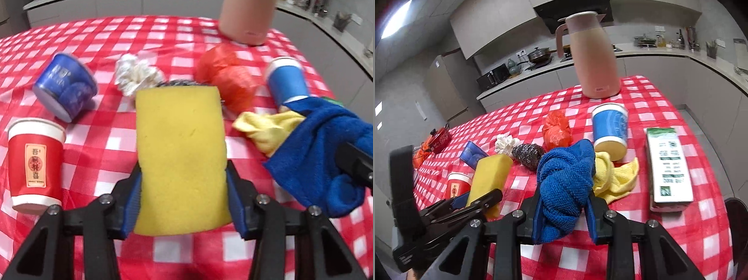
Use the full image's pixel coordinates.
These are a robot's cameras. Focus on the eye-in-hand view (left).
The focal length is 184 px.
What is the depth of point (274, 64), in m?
0.246
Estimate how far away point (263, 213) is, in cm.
6.7
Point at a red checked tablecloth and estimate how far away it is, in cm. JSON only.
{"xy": [128, 38], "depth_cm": 36.1}
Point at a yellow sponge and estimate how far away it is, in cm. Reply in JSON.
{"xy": [179, 153], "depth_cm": 10.6}
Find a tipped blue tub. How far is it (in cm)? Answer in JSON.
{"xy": [66, 90], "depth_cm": 16.8}
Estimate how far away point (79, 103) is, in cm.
18.9
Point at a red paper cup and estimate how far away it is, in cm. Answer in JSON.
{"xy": [36, 165], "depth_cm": 11.7}
